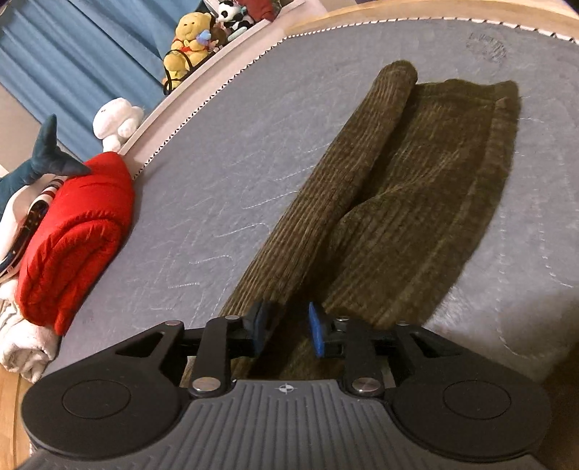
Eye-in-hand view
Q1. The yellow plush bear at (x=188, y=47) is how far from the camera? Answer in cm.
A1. 95.3 cm

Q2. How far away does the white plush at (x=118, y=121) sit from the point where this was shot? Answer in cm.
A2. 93.4 cm

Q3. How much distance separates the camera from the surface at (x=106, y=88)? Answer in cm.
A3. 124.6 cm

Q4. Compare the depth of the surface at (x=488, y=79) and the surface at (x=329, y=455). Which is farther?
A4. the surface at (x=488, y=79)

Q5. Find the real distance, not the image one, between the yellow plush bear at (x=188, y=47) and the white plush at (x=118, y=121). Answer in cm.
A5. 46.7 cm

